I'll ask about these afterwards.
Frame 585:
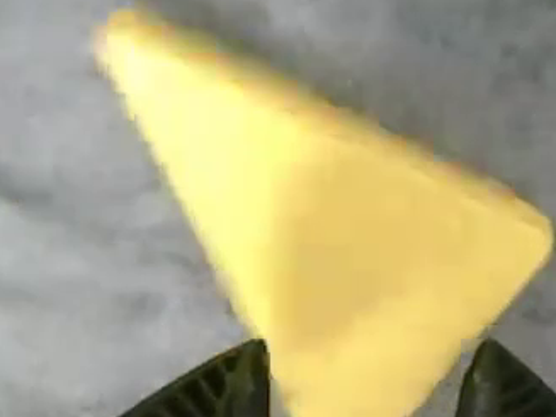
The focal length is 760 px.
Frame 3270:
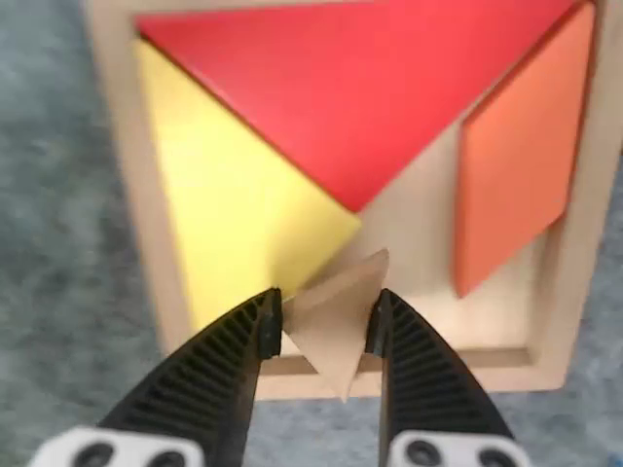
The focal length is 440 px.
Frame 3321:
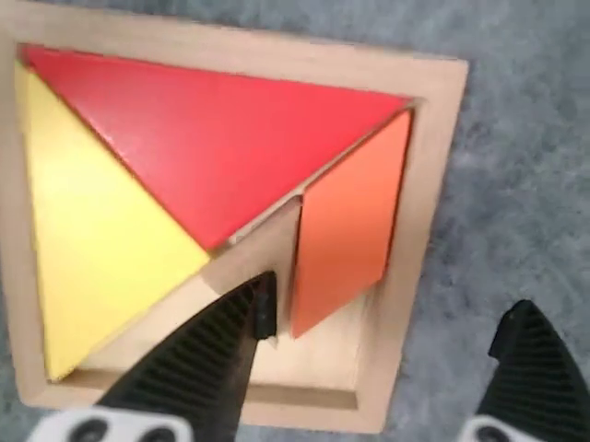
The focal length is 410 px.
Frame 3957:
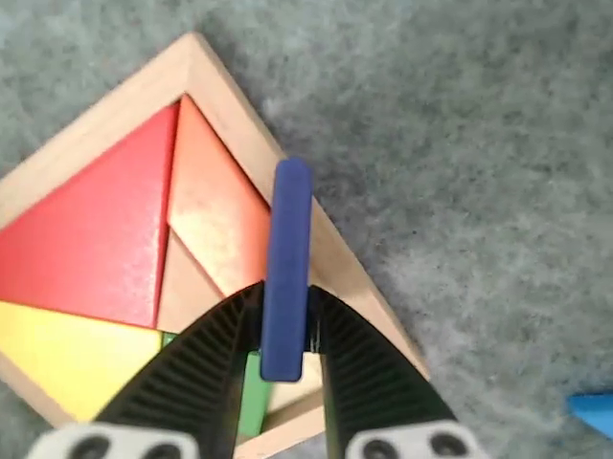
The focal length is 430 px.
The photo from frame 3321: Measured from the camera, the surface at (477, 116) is 4.7 in away.
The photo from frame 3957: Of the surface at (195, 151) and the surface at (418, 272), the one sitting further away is the surface at (418, 272).
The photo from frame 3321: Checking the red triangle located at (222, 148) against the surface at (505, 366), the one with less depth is the surface at (505, 366).
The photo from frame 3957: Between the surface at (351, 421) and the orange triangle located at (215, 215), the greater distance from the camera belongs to the orange triangle located at (215, 215).
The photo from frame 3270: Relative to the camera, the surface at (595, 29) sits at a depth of 3.9 in.
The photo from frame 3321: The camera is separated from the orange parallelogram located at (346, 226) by 4.7 in.
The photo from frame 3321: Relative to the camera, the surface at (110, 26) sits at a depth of 4.0 in.
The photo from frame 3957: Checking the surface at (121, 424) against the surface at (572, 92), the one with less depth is the surface at (121, 424).
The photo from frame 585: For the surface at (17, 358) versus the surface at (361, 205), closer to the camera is the surface at (361, 205).
